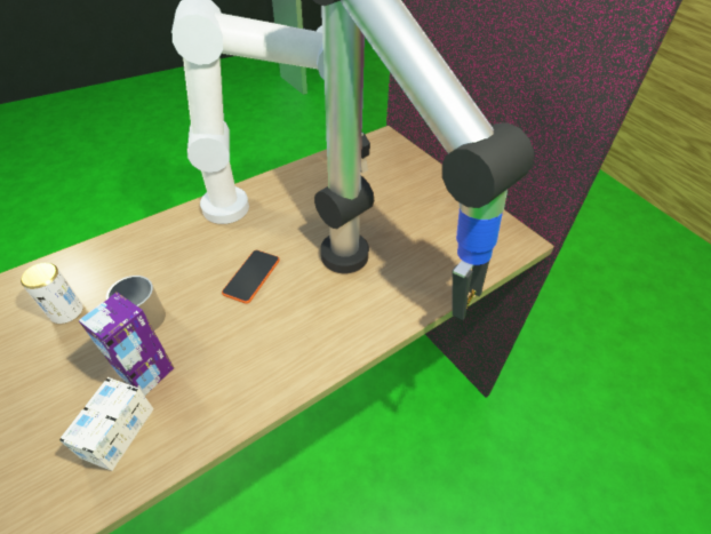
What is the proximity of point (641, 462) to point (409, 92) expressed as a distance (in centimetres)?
158.7

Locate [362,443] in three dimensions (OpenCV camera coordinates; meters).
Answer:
(0.026, 0.612, 1.611)

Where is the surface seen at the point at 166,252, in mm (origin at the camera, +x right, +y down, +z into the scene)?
(-452, -35, 1112)

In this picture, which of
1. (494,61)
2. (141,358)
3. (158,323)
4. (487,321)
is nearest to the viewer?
(141,358)

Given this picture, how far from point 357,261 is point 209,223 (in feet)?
1.33

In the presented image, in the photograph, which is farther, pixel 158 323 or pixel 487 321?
pixel 487 321

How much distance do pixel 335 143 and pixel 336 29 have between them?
7.81 inches

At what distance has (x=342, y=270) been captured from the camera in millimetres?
1059

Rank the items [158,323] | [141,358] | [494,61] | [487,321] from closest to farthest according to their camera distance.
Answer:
[141,358]
[158,323]
[494,61]
[487,321]

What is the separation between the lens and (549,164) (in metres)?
1.05

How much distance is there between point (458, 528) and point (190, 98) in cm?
141.7

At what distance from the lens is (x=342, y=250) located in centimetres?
104.6

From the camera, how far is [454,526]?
1439mm

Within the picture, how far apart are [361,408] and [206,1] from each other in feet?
4.40

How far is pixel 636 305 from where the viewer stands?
2.03m

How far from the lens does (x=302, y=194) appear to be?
4.138ft

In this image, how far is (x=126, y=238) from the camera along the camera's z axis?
3.746 ft

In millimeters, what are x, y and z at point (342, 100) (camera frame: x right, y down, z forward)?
(-22, -279, 776)

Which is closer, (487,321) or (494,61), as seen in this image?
(494,61)

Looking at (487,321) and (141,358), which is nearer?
(141,358)

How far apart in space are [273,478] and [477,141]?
133.2 centimetres

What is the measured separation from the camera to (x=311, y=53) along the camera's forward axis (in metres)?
0.93

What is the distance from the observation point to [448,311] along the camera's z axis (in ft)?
3.29
